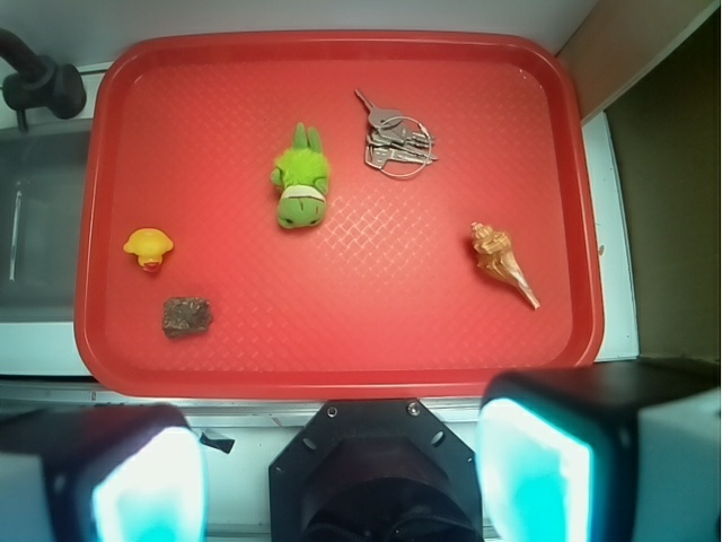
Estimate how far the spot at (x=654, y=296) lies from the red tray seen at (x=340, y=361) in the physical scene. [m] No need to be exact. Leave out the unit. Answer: 0.25
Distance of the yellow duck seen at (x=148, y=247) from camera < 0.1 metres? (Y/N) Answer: N.
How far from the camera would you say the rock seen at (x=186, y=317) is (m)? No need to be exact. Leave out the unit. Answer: 0.26
